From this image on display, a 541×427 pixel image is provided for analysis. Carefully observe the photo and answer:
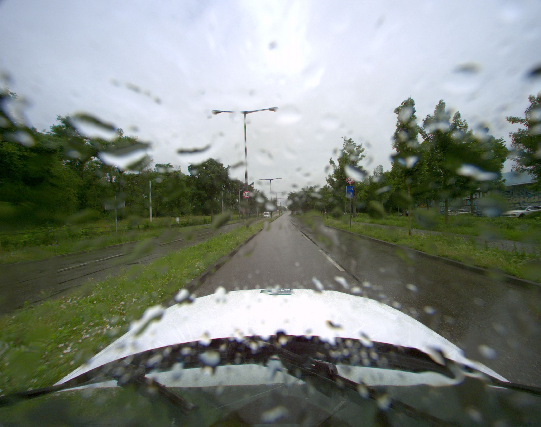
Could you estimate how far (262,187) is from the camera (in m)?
16.8

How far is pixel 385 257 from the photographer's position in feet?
22.1

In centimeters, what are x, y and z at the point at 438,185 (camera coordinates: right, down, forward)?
(1169, -192, 1438)

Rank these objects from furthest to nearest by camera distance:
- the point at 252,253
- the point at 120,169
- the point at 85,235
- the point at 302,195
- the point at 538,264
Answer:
the point at 302,195
the point at 120,169
the point at 85,235
the point at 252,253
the point at 538,264

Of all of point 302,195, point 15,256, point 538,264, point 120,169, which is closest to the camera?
point 538,264

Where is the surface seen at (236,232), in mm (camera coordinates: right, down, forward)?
(-2440, 1289, 12919)

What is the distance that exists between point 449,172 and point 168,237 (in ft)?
75.7

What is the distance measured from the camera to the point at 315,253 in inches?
295

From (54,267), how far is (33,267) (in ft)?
2.76

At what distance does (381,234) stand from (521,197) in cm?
4041

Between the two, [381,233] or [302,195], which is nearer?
[381,233]

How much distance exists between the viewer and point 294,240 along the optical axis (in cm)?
1102

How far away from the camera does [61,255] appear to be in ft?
32.0

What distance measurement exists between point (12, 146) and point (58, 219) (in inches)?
1063

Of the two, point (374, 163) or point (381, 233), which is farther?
point (374, 163)

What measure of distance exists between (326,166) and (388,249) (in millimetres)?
9869

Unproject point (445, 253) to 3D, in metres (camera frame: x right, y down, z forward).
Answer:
(5.30, 1.27, 6.25)

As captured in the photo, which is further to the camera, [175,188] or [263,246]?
[175,188]

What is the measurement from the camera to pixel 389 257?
6539mm

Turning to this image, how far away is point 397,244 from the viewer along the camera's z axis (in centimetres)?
859

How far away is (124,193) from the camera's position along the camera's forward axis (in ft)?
132

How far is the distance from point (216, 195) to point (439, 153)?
3227 centimetres

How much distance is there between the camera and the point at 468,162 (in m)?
12.3
